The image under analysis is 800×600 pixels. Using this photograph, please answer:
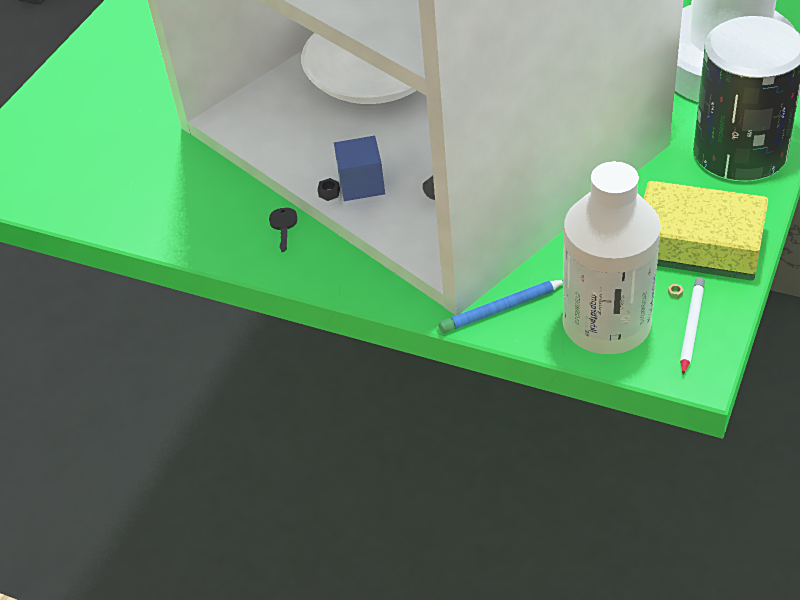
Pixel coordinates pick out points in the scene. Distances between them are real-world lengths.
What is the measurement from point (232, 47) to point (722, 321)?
47.4cm

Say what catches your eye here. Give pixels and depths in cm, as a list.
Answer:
- key (283,223): 101.7 cm
- cube (359,168): 99.1 cm

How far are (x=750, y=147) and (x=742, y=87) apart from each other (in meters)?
0.058

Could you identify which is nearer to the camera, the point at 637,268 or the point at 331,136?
the point at 637,268

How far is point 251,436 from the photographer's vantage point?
1.649 meters

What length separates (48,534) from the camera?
1572 mm

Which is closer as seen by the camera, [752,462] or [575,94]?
[575,94]

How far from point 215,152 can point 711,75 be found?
0.414m

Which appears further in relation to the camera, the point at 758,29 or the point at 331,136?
the point at 331,136

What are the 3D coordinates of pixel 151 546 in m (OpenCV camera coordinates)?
(-0.301, 0.298, 1.548)

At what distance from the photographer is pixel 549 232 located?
3.198ft

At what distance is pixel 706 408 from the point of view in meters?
0.864

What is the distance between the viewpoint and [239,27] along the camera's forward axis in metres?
1.086

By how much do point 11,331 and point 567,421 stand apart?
0.794 metres

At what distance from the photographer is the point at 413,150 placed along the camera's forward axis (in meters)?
1.048

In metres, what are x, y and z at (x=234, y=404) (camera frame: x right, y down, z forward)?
(-0.219, 0.138, 1.687)

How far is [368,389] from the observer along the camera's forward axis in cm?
168.6

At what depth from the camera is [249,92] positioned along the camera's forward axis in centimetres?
111.9
